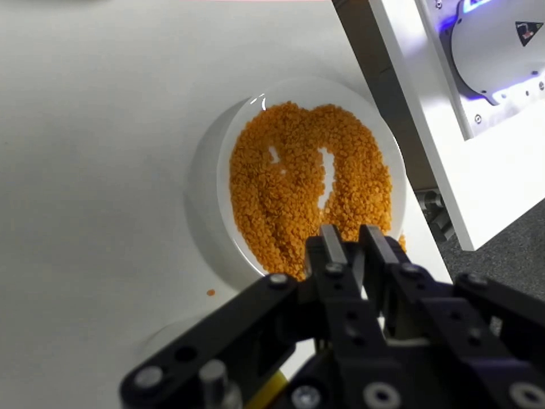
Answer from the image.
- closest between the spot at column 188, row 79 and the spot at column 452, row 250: the spot at column 188, row 79
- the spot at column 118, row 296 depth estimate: 28 cm
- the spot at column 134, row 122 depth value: 30 cm
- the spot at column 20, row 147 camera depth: 27 cm
